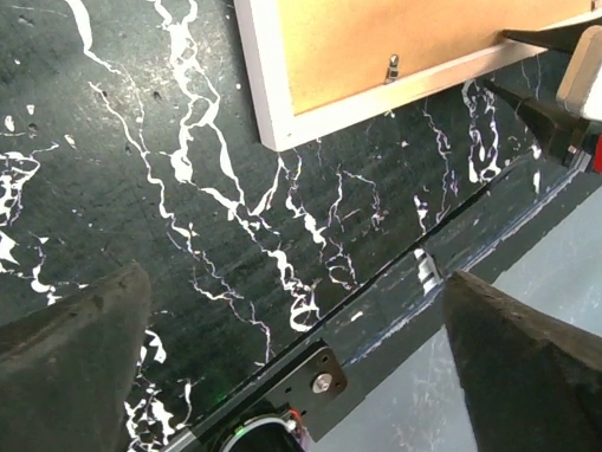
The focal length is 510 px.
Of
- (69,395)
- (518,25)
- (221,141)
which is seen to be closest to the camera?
(69,395)

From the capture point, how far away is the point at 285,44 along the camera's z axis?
29.3cm

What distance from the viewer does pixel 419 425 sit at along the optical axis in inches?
23.46

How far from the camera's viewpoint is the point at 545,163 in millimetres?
522

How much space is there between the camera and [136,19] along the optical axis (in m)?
0.255

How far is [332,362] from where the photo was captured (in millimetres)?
455

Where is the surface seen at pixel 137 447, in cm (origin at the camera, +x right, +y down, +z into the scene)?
(-11.9, 16.1, 37.3)

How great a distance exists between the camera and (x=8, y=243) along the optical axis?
0.266m

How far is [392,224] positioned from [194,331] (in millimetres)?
181

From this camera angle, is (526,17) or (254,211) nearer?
(254,211)

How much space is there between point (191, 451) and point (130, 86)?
0.287 meters

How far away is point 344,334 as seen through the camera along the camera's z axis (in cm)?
45.6

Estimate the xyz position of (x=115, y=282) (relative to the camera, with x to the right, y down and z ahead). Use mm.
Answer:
(-46, 14, 128)

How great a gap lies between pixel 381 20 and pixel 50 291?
259 mm

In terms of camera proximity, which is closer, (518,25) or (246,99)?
(246,99)

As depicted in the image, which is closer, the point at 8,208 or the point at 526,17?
the point at 8,208

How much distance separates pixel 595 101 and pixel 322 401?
1.111 ft

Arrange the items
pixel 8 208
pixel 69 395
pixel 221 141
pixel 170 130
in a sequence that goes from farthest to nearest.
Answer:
pixel 221 141
pixel 170 130
pixel 8 208
pixel 69 395

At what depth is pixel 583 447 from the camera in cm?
7.7

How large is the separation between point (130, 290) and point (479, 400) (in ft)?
0.297

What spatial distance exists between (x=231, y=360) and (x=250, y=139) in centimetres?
17.2

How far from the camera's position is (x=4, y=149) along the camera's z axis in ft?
0.810

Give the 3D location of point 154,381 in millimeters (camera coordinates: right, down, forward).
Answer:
(-102, 108, 357)
